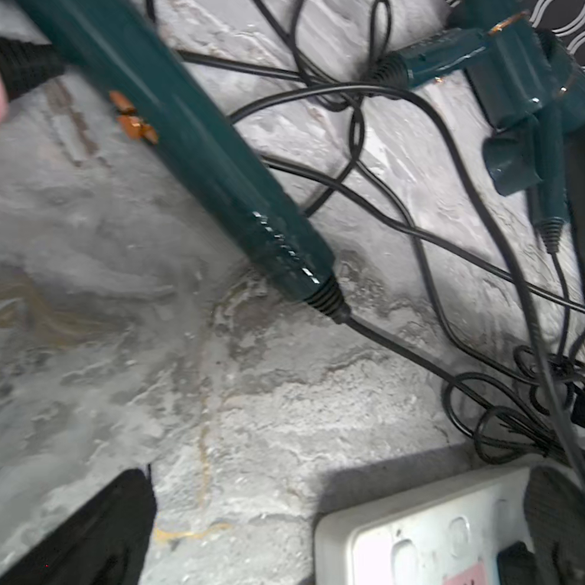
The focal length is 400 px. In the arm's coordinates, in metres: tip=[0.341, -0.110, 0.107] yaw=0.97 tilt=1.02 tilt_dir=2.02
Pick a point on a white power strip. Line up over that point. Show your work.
White power strip: at (407, 578)
Where the gripper would land: (199, 464)
Error right in the image ~ 0.089 m
Error up in the image ~ -0.045 m
Image right, in the arm's axes = (cos(yaw), sin(yaw)) = (cos(0.97), sin(0.97)) = (0.565, 0.825)
Image up, in the arm's axes = (-sin(yaw), cos(yaw)) = (-0.825, 0.565)
Move = error right * image right + error up * image up = 0.089 * (0.565, 0.825) + (-0.045) * (-0.825, 0.565) = (0.087, 0.048) m
New position = tip + move = (0.341, -0.110) + (0.087, 0.048) = (0.428, -0.062) m
Length of the move = sqrt(0.087**2 + 0.048**2) = 0.099 m
Lined up already (within 0.02 m)? 0.099 >= 0.02, so no
